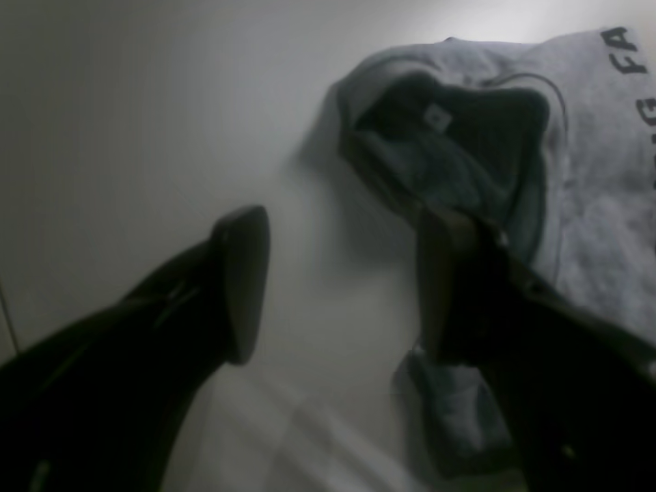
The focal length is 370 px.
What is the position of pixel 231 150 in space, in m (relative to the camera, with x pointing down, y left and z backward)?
(-0.039, 0.039, -0.157)

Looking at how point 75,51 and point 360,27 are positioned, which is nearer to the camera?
point 75,51

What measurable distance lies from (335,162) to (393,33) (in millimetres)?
96

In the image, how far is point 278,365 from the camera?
0.483 feet

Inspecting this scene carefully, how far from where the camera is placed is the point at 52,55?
14.0cm

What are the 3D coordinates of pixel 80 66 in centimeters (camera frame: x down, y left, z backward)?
(-6.6, 9.0, -14.2)

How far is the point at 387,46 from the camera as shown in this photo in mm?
207

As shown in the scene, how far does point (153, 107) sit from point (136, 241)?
2.10 inches

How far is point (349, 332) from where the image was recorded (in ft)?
0.528

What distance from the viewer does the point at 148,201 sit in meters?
0.142

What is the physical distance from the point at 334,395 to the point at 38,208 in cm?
12.6

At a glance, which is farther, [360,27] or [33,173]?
[360,27]

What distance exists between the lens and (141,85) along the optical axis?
0.149m

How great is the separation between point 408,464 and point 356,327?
64mm

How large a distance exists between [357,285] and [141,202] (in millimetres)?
92

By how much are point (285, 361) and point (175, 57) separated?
0.131 m

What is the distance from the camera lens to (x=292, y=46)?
180 millimetres

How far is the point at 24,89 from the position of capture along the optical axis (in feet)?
0.440

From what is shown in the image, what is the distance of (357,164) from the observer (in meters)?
0.171

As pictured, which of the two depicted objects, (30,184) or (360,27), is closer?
(30,184)

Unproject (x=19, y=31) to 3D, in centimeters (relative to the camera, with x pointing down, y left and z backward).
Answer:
(-7.6, 10.8, -13.7)
